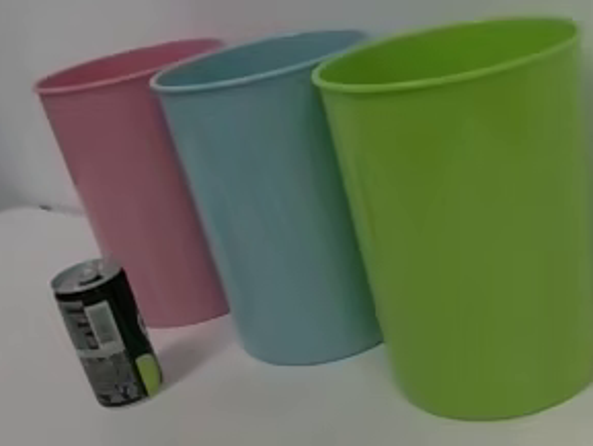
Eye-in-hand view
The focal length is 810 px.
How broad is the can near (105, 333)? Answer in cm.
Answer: roughly 5.0 centimeters
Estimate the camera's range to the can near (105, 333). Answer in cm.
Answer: Roughly 58.3 centimeters from the viewpoint.
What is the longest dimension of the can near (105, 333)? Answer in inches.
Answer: close to 4.5 inches
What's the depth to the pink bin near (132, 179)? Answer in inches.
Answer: Maybe 26.2 inches.
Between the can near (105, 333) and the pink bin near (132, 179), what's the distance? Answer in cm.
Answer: They're about 14.5 centimeters apart.
